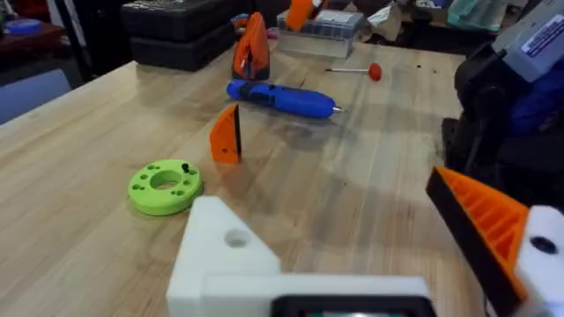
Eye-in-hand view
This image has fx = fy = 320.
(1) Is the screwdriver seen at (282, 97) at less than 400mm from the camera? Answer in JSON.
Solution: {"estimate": false}
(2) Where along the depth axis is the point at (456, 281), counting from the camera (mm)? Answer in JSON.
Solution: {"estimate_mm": 319}
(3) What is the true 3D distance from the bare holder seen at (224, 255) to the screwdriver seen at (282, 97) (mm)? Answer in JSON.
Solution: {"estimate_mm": 461}
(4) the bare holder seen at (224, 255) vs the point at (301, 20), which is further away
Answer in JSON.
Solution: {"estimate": "point at (301, 20)"}
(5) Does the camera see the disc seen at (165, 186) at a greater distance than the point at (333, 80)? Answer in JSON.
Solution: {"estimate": false}
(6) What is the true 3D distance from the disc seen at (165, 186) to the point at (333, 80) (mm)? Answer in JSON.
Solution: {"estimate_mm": 448}
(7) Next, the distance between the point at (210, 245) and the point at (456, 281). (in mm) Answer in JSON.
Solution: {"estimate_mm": 294}
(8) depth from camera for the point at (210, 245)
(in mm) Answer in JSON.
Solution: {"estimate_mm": 127}
